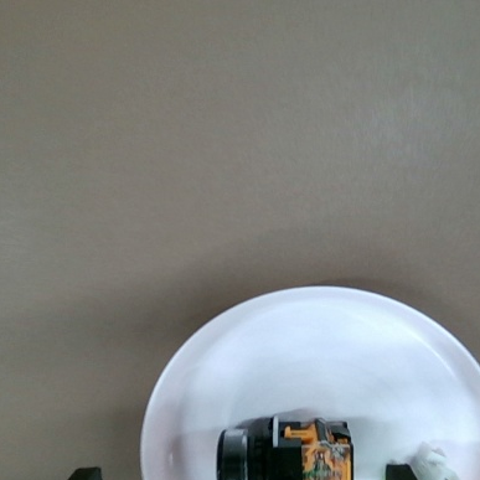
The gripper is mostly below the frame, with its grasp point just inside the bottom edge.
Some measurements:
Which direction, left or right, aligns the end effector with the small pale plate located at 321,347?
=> right
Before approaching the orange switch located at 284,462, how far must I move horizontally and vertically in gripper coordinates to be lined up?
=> right by 0.6in, down by 1.0in
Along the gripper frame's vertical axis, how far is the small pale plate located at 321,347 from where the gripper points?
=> up by 1.0in
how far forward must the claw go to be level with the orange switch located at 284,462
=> approx. 2.6in
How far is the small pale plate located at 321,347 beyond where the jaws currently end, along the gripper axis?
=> approx. 3.3in
